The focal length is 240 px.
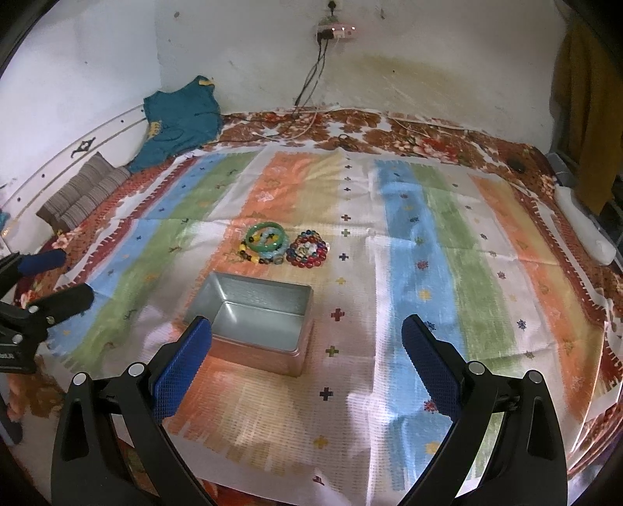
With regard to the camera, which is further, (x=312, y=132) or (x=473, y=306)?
(x=312, y=132)

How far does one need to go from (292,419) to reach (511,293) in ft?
1.38

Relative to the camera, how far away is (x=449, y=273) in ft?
1.20

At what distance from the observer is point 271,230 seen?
44.8cm

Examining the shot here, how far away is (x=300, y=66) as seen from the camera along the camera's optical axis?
819 mm

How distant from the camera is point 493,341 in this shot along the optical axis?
26.7cm

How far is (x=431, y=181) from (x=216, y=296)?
615mm

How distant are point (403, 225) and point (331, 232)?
14.7 centimetres

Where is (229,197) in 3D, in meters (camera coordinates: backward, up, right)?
(-0.546, 0.138, -0.197)

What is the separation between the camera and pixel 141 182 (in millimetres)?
667

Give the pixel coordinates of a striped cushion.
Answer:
(80, 191)

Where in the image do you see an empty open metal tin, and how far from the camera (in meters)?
(253,317), 0.318 meters

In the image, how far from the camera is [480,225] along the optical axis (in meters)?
0.47

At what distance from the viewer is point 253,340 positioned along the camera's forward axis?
0.29m

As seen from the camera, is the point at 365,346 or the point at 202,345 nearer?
the point at 202,345

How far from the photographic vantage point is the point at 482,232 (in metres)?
0.45

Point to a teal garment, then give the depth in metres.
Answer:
(181, 117), 0.843 metres

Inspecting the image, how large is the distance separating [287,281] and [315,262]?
0.06m

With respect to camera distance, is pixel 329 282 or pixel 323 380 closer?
pixel 323 380

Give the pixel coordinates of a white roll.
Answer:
[584, 230]

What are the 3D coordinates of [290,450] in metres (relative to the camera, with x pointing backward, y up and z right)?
(-0.184, -0.202, -0.021)

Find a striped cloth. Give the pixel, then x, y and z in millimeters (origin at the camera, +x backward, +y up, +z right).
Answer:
[448,253], at (-398, 2, 258)
